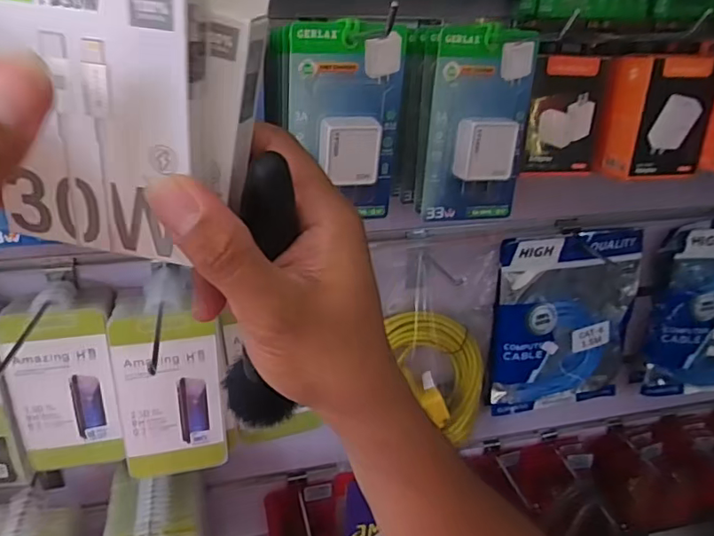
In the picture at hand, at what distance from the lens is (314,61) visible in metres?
0.38

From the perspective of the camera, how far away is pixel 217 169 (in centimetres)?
21.4

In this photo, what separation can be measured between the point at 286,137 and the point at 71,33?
86 millimetres

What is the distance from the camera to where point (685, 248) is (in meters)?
0.64

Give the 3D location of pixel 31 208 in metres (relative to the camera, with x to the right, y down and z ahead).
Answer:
(-0.131, -0.024, 0.214)

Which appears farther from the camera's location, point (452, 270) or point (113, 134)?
point (452, 270)

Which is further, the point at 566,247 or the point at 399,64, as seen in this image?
the point at 566,247

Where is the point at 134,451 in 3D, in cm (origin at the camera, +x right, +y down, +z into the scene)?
(-20.3, 16.7, 48.8)

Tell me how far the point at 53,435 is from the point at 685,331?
2.329 ft

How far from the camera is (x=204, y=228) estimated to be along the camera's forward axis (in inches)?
7.50

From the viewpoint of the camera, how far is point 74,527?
0.52 meters

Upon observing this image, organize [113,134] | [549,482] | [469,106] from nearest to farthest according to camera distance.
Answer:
[113,134] < [469,106] < [549,482]

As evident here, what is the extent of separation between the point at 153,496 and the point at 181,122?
1.505 ft

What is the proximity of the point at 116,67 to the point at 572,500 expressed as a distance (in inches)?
27.61

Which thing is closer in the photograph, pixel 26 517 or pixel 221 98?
pixel 221 98

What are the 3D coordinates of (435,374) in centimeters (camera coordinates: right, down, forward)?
(9.0, 12.2, 63.0)

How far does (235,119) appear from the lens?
0.20m

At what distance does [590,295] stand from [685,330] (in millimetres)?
135

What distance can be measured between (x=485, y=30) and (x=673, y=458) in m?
0.70

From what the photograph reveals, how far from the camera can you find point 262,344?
21.4 cm

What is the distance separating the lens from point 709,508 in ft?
2.75

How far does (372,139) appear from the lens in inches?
15.56

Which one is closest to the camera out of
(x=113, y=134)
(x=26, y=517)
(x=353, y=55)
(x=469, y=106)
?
(x=113, y=134)
